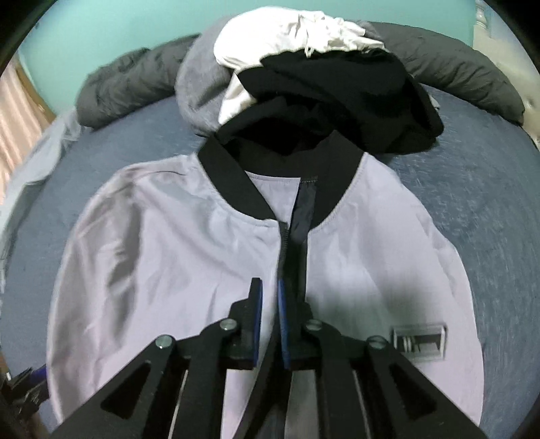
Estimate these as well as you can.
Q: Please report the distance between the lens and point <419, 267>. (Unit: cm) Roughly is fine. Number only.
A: 11
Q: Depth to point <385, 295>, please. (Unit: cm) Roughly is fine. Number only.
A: 12
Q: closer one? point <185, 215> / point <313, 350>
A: point <313, 350>
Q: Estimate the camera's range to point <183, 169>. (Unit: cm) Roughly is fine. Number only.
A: 20
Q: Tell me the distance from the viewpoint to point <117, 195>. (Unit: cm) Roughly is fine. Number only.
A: 18
